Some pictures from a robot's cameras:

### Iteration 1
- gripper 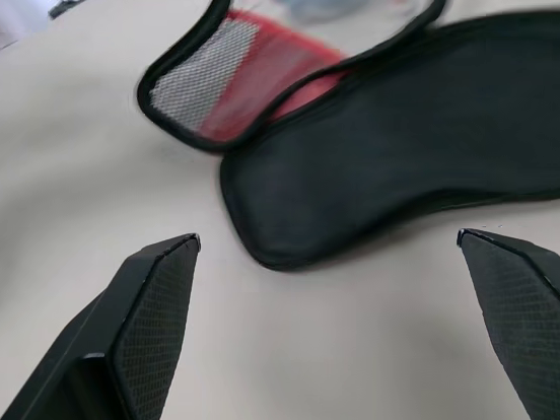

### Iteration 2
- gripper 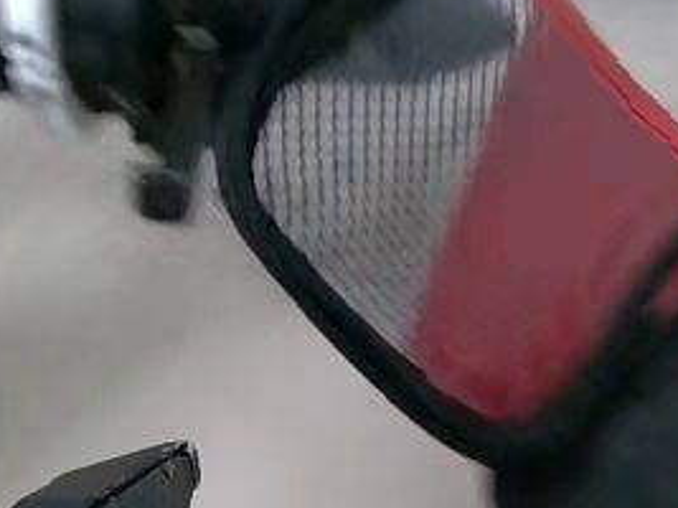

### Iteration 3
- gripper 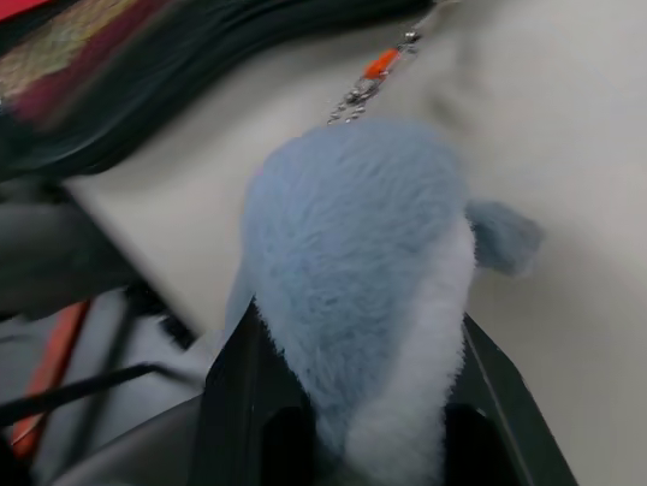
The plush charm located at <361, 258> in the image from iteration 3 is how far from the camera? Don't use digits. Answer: Six centimetres
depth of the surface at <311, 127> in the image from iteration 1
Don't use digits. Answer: Twenty-five centimetres
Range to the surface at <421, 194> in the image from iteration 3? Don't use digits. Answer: Seven centimetres
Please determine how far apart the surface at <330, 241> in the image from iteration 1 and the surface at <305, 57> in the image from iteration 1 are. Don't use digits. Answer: Fifteen centimetres
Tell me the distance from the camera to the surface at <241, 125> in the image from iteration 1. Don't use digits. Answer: Twenty-seven centimetres
